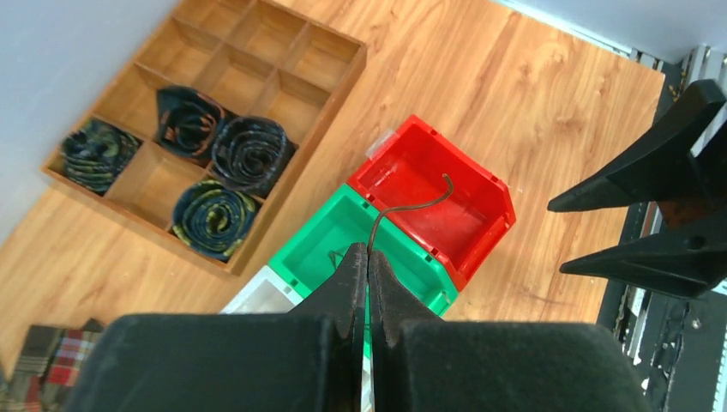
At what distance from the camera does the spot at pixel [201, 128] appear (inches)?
around 17.7 inches
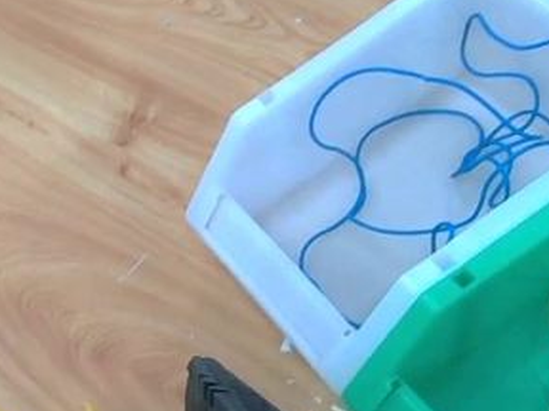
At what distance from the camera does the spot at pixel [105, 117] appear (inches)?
around 19.8 inches
